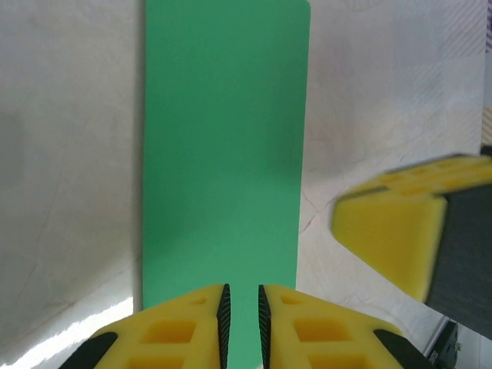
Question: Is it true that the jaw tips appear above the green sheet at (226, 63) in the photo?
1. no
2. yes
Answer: 1

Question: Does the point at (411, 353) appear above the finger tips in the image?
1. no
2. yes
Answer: 1

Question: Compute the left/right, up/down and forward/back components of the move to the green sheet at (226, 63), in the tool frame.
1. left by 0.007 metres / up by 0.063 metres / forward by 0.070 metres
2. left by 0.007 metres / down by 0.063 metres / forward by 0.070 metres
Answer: 1

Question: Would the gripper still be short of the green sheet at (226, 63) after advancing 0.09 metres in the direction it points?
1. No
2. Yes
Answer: 1

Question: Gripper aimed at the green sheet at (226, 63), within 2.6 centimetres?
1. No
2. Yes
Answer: 1

